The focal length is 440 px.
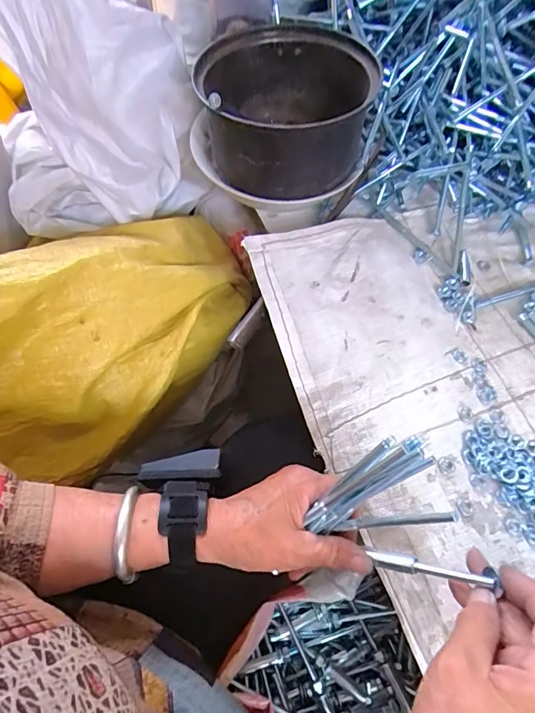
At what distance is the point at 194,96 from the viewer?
0.467m

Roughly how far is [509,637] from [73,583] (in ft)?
0.912

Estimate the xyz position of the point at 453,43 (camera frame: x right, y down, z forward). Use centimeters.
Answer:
(18.0, -30.3, 42.3)

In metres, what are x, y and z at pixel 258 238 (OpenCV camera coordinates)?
(-0.009, -0.115, 0.426)

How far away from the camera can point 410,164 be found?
0.493 metres

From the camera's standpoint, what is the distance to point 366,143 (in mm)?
442

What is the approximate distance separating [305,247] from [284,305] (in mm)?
71

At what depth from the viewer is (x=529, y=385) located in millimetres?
407

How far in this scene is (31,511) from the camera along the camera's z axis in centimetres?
29.9

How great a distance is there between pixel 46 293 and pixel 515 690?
0.414 metres

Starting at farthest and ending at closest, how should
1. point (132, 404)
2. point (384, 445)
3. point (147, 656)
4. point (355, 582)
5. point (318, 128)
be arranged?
1. point (132, 404)
2. point (355, 582)
3. point (318, 128)
4. point (147, 656)
5. point (384, 445)

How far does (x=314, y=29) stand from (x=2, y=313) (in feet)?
1.281

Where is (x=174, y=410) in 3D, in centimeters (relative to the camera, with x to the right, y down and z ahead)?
(-11.8, 6.8, 54.9)

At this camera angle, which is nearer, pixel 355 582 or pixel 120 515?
pixel 120 515

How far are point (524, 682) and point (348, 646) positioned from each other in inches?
11.38

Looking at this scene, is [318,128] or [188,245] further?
[188,245]

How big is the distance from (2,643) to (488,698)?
238 millimetres

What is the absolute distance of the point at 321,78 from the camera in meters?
0.460

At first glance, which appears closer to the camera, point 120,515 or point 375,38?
point 120,515

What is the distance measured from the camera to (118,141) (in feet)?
1.566

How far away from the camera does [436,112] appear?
44.3cm

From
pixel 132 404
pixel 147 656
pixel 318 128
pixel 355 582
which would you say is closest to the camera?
pixel 147 656

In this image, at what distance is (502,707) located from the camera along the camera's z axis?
0.208 metres
